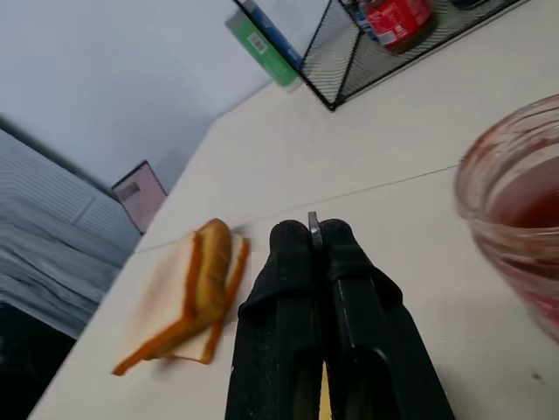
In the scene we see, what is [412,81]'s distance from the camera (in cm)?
32.5

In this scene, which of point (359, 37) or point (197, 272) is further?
point (359, 37)

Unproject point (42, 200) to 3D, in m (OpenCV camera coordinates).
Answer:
(-0.867, -0.035, 1.274)

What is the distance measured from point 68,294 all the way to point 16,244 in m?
0.245

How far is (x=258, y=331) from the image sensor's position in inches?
2.48

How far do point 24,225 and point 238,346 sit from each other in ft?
4.763

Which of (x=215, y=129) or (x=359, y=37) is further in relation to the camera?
(x=215, y=129)

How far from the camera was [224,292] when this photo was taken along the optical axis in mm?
310

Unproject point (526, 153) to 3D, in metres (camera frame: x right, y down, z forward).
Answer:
(0.082, -0.018, 0.111)

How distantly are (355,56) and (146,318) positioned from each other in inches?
15.93

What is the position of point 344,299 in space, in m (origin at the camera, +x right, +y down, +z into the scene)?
(0.013, 0.017, 0.064)

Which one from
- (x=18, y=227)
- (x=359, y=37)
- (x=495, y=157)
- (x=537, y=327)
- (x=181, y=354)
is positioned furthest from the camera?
(x=18, y=227)

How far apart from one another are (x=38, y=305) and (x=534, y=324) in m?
1.421

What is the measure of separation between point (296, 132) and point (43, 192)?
122.3 centimetres

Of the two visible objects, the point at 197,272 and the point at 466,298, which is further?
the point at 197,272

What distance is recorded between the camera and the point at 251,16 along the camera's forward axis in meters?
0.477

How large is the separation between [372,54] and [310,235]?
0.403m

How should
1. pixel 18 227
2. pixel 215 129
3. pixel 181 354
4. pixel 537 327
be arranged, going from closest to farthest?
1. pixel 537 327
2. pixel 181 354
3. pixel 215 129
4. pixel 18 227

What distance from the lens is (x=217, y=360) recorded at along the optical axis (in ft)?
0.950

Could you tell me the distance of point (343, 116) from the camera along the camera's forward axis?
38.4 centimetres

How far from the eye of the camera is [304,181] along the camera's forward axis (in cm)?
36.0

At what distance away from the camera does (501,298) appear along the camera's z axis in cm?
16.1

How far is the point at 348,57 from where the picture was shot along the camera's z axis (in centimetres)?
48.2
